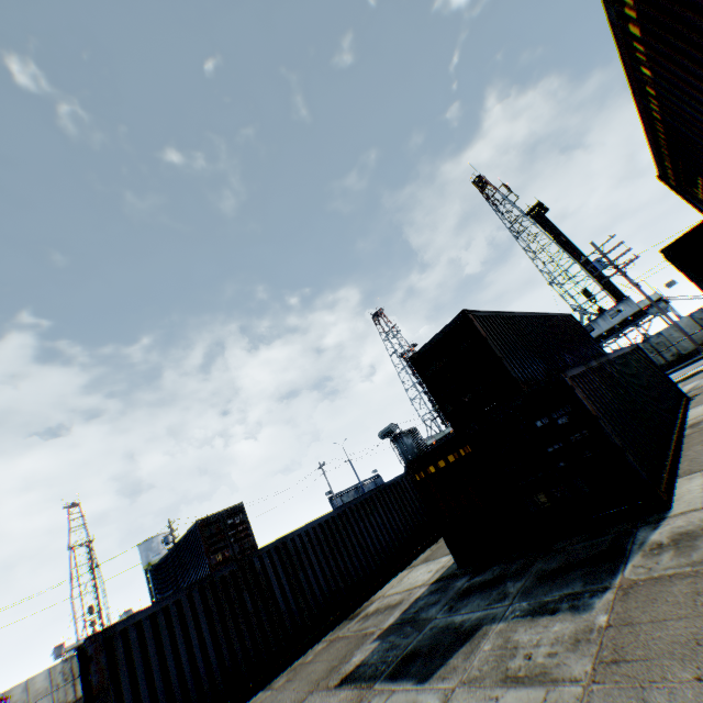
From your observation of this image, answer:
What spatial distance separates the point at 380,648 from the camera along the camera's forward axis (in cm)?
735

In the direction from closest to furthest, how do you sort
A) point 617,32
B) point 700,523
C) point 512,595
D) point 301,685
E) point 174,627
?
point 617,32, point 700,523, point 512,595, point 301,685, point 174,627

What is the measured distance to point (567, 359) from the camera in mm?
13688

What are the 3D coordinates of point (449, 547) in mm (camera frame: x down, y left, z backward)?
(5417, -2716, -9711)

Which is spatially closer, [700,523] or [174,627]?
[700,523]

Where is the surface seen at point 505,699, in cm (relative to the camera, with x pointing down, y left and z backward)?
(403, -179, -407)

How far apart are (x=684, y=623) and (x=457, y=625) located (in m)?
3.85

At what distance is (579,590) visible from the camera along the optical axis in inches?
213

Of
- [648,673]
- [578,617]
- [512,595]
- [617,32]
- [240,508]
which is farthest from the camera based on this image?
[240,508]

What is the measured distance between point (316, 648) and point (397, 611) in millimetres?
2657

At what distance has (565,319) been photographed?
17.8 m

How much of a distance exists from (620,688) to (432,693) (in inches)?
103

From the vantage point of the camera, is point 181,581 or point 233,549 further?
point 181,581

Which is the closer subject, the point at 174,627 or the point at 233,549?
the point at 174,627

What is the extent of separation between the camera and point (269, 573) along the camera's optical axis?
10.6m

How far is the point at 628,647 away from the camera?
383 cm

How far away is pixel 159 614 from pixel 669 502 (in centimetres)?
1148

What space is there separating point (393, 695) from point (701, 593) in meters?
4.41

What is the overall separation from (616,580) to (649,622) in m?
1.25

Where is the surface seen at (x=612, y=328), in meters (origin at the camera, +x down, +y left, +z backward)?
(-2.56, -29.64, -39.94)

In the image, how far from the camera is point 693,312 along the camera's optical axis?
31.8 meters

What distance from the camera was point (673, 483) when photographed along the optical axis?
24.0ft

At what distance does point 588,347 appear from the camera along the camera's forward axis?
16.8 meters
